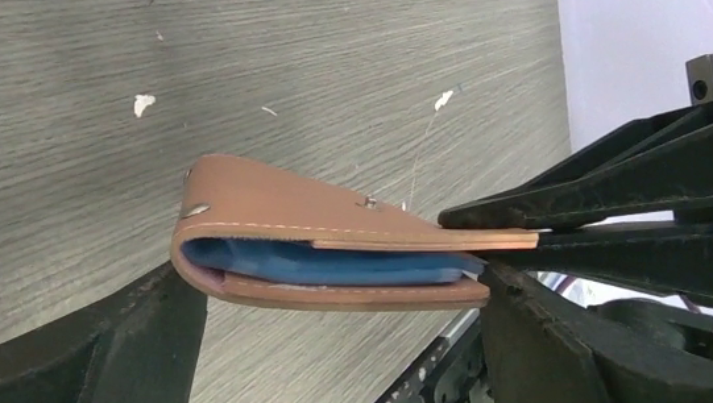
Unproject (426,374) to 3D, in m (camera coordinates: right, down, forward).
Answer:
(0.046, 0.114, 0.373)

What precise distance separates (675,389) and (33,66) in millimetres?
189

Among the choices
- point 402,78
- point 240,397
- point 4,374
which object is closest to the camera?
point 4,374

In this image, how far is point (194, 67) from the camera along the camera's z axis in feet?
0.741

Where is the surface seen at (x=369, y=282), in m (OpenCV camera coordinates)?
(0.003, 0.017, 0.122)

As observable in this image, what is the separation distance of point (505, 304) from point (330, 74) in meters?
0.200

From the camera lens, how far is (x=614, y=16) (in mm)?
589

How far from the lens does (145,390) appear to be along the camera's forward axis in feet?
0.339

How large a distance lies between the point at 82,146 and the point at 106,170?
0.037 feet

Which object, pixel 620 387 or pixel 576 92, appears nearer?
pixel 620 387

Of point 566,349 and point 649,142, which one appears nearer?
point 566,349

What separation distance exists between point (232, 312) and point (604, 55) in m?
0.524

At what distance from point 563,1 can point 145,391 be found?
61.0cm

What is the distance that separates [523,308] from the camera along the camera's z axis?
109mm

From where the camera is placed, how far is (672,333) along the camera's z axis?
35.4 cm

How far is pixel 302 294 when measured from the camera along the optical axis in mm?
116

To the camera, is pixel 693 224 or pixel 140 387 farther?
pixel 693 224

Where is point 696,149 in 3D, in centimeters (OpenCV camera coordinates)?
(7.4, -1.1, 12.4)

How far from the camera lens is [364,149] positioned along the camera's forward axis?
1.048 ft

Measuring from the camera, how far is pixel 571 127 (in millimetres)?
651

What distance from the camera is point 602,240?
0.136m

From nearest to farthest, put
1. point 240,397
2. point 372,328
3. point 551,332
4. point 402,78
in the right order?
1. point 551,332
2. point 240,397
3. point 372,328
4. point 402,78

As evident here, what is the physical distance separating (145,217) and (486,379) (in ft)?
0.979
